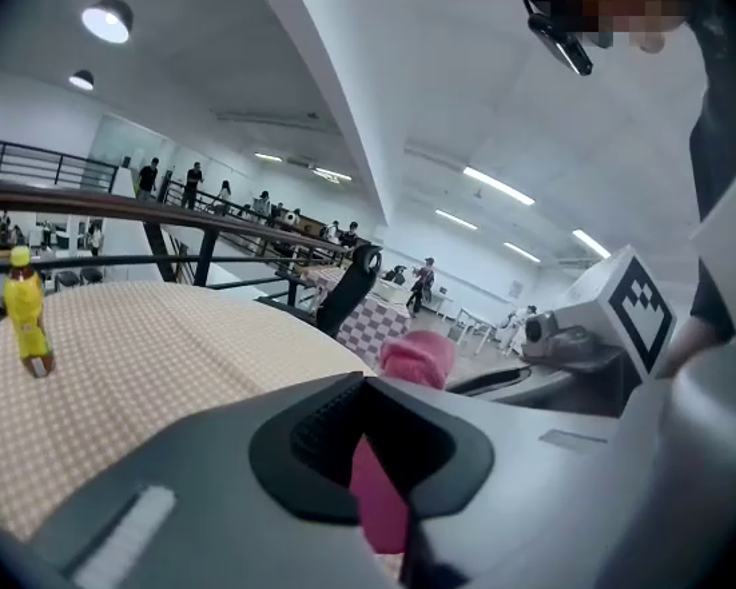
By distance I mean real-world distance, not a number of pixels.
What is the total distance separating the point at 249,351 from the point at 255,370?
0.206 feet

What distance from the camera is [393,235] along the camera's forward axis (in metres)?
4.58

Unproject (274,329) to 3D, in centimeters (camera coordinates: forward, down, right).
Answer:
(56.1, 10.5, -27.4)

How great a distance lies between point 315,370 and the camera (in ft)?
1.58

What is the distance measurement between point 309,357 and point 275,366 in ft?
0.35

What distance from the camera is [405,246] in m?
4.62

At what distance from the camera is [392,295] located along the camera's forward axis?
1623 millimetres

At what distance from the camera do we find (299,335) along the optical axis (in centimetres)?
59.5

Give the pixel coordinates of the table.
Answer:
(162, 373)

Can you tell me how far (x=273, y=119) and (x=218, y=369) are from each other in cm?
395.6

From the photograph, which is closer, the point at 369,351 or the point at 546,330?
the point at 546,330

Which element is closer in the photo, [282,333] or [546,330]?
[546,330]

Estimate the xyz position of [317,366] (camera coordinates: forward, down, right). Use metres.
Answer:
(0.502, 0.188, -0.130)

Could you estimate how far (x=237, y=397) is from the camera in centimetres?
30.5

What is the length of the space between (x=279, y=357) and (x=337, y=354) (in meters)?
0.18

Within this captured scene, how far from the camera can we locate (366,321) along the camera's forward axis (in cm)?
149.5

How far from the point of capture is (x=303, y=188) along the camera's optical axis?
4.06 m
